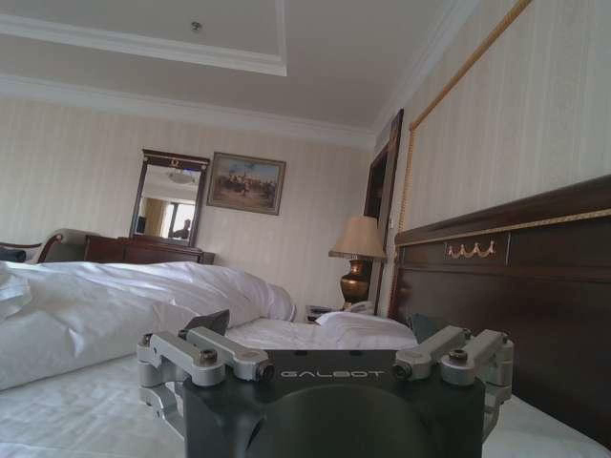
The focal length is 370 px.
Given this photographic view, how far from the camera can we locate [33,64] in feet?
12.240

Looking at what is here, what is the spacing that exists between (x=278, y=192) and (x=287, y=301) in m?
2.190

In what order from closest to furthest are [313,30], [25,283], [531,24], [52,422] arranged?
[52,422], [25,283], [531,24], [313,30]

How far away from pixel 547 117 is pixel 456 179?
61.7 centimetres

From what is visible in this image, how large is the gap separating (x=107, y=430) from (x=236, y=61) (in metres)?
3.151

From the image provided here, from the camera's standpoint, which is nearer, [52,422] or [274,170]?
[52,422]

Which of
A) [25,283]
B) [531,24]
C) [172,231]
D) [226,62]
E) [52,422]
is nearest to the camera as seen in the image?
[52,422]

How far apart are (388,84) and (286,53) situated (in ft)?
2.923

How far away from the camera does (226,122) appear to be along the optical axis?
4190 millimetres

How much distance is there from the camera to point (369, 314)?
2397 millimetres

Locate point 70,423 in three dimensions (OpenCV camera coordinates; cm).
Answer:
(-40.6, 33.7, 65.1)

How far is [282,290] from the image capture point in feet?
6.775

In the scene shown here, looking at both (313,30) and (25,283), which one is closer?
(25,283)

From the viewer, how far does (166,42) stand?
3.174 m

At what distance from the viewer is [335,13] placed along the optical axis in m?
2.367

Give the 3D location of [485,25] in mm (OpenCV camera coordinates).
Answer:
(821, -923, 1655)

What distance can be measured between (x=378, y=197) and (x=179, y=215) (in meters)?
2.146

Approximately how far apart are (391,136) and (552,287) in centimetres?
240.8

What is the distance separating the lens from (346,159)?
4.184 meters

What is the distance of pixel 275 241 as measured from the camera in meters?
4.102

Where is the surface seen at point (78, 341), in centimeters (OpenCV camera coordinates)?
(-53.2, 26.2, 88.7)

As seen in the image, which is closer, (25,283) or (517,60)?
(25,283)

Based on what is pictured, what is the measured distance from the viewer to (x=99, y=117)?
13.680 feet
